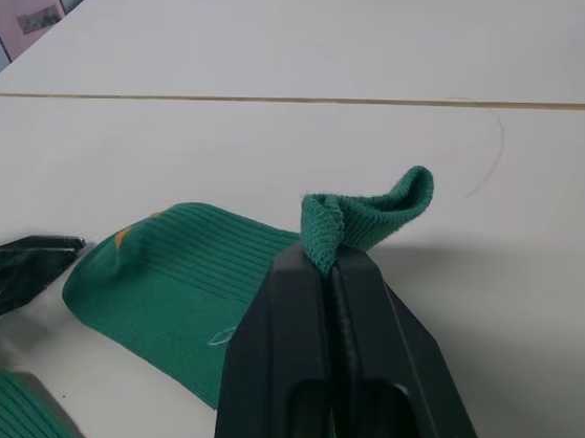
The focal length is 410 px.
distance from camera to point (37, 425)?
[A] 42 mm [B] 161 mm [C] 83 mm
[B] 161 mm
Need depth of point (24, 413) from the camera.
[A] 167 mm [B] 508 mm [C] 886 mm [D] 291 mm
[A] 167 mm
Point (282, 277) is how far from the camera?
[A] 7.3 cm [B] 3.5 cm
[A] 7.3 cm
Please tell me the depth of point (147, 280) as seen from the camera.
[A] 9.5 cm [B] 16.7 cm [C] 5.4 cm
[B] 16.7 cm
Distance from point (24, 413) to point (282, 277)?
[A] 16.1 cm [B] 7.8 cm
[A] 16.1 cm
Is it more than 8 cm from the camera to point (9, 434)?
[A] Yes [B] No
[A] Yes
